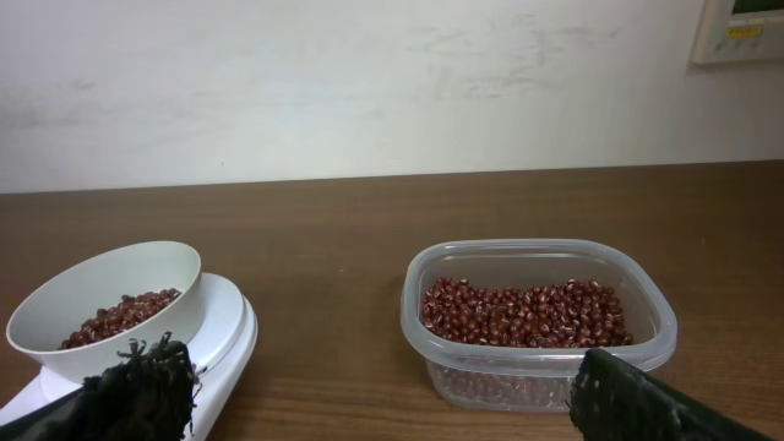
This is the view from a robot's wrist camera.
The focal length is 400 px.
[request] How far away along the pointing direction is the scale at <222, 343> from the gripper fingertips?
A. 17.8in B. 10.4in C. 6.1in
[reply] C.
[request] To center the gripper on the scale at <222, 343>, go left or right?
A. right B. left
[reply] B.
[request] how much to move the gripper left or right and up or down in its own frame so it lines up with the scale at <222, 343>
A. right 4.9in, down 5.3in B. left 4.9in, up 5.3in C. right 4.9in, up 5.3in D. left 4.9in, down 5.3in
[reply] D.
